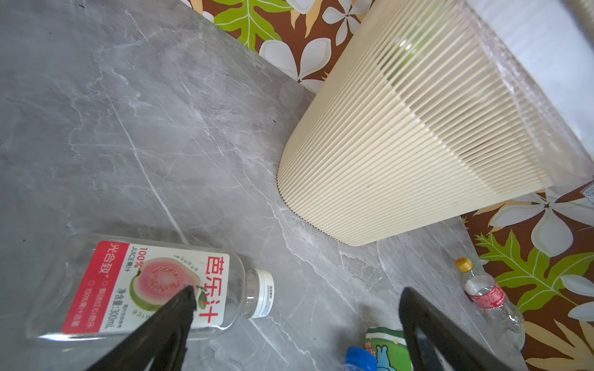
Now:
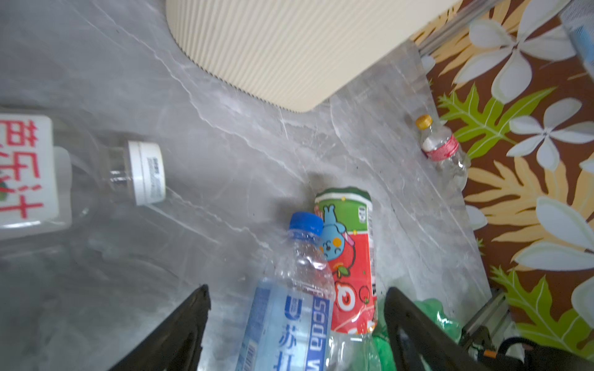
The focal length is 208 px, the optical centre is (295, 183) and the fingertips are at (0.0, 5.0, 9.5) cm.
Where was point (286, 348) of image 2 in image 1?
out of view
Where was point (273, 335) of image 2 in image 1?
out of view
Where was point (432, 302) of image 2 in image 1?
out of view
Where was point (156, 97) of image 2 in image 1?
[264, 230]
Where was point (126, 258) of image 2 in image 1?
[227, 361]
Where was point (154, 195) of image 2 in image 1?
[263, 313]
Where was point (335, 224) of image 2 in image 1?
[388, 368]
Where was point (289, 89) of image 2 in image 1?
[350, 233]
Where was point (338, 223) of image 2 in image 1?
[391, 368]
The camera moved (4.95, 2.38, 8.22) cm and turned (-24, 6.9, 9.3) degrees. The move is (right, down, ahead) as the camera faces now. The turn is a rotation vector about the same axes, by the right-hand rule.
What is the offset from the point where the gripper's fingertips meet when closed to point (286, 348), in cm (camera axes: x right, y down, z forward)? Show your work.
In image 1: out of view, so can't triangulate
Depth ≈ 13.7 cm
Right of the camera ≈ -0.6 cm
Down from the camera ≈ 10.2 cm
Offset = (right, down, depth) - fingertips = (-0.6, 10.2, 13.7) - (0.0, 5.0, 9.5) = (-0.6, 5.2, 4.2) cm
Between the fingers? no
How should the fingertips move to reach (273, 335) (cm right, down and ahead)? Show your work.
In image 1: out of view, so can't triangulate
Depth ≈ 13.9 cm
Right of the camera ≈ -1.5 cm
Down from the camera ≈ 9.6 cm
Offset = (right, down, depth) - fingertips = (-1.5, 9.6, 13.9) - (0.0, 5.0, 9.5) = (-1.5, 4.6, 4.4) cm
Between the fingers? no
